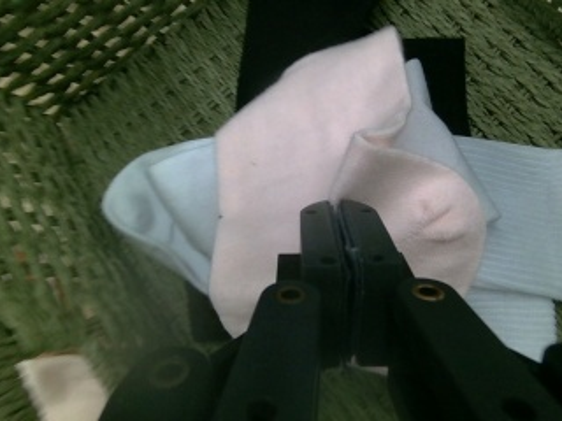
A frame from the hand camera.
camera-to-point 127,264 distance:
20.4 centimeters
distance camera to point 195,307:
19.7 centimeters
point 120,278 depth value:
18.7 centimeters
point 438,156 / point 120,278 distance:
15.5 centimeters
depth at point 438,156:
15.2 centimeters
distance point 195,307 to point 266,127:
10.2 centimeters
